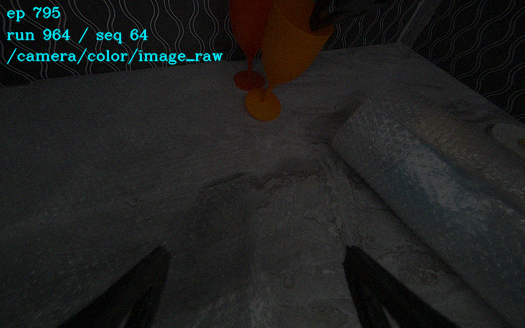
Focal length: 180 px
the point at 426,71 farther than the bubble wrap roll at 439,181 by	32.3 cm
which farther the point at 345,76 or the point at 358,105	the point at 345,76
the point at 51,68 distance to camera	38.5 cm
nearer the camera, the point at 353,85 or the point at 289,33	the point at 289,33
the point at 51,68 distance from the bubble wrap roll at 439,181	69.8 cm
